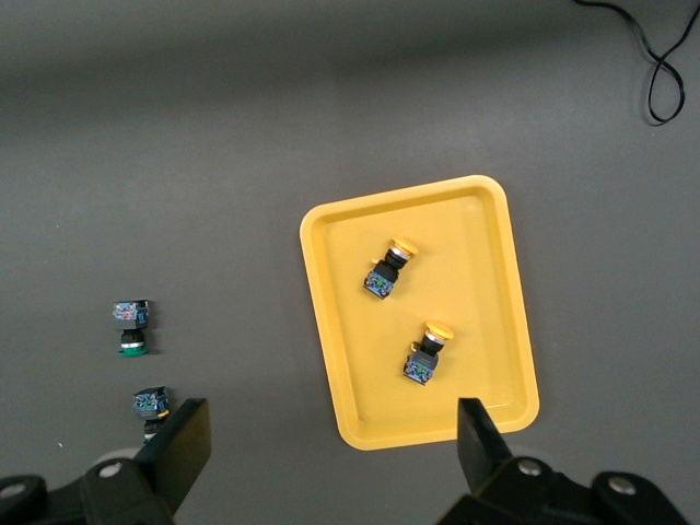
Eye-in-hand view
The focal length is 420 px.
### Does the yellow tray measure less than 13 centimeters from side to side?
Nope.

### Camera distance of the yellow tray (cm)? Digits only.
56.5

